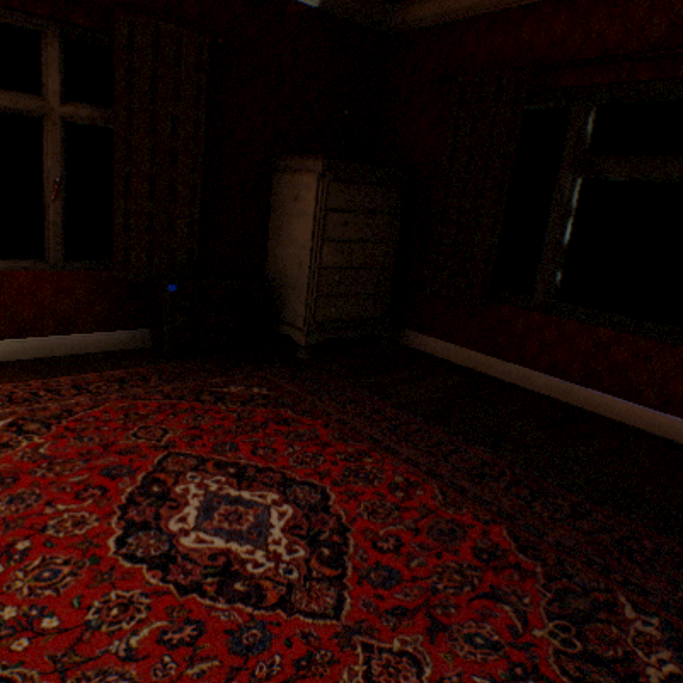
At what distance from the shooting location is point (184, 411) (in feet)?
10.8

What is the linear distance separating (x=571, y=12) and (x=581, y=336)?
2.39m

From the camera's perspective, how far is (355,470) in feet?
9.29

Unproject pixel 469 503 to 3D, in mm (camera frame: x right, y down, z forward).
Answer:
(591, 768, 2663)

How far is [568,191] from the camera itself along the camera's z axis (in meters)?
4.36

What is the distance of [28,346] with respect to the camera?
3870mm

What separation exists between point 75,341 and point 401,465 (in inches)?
107

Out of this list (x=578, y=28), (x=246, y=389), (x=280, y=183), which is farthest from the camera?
(x=280, y=183)

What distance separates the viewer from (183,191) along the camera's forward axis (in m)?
4.26

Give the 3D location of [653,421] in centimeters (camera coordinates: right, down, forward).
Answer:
(214, 55, 399)

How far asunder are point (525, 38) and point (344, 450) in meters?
3.59

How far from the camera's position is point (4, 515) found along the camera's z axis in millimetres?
2092

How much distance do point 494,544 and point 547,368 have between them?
2.44m

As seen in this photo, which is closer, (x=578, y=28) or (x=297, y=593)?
(x=297, y=593)

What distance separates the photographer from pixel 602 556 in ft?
7.93

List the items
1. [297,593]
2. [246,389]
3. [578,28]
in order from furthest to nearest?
1. [578,28]
2. [246,389]
3. [297,593]

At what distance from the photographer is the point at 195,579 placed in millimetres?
1905

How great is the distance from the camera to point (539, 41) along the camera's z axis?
4.32m

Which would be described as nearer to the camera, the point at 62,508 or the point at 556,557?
the point at 62,508

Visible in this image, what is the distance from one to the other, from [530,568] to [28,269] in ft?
12.2

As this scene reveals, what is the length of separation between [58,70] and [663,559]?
4.53 metres

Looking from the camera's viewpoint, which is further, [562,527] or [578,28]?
[578,28]

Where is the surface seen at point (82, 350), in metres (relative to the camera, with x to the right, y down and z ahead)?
(-2.06, 0.07, 4.15)
